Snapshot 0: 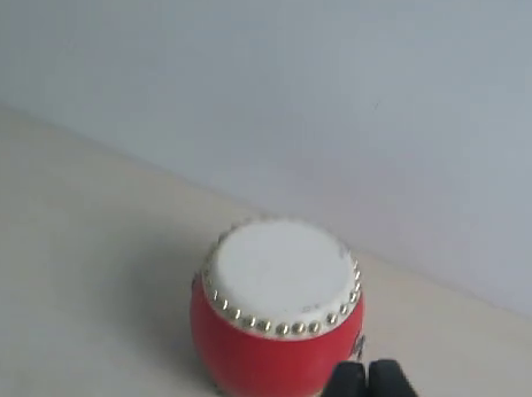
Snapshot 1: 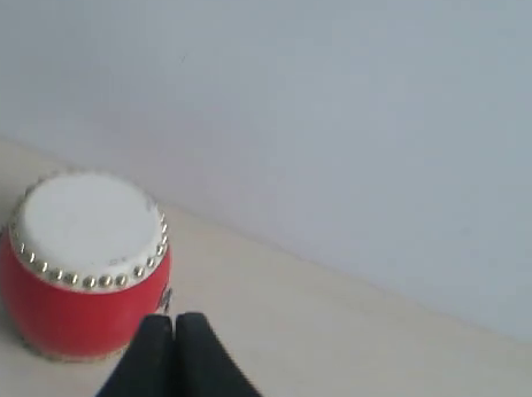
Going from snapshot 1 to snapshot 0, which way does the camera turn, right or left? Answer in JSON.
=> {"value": "left"}
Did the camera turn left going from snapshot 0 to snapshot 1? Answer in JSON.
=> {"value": "no"}
